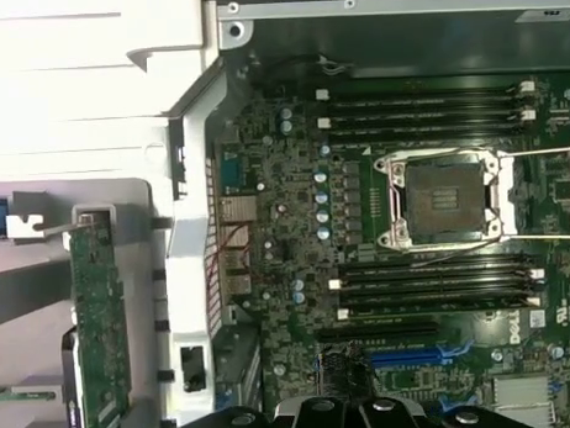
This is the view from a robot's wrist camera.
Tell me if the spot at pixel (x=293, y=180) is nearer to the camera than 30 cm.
no

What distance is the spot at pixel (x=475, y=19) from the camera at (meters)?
0.221 m or so.

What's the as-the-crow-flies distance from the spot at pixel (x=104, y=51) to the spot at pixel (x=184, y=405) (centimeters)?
Around 28.5 cm.

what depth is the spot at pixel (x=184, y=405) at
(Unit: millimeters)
Somewhere near 213 mm.

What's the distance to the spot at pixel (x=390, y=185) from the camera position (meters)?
Its depth is about 0.352 m.

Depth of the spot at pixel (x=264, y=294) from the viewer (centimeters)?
Somewhere near 35.7 cm.

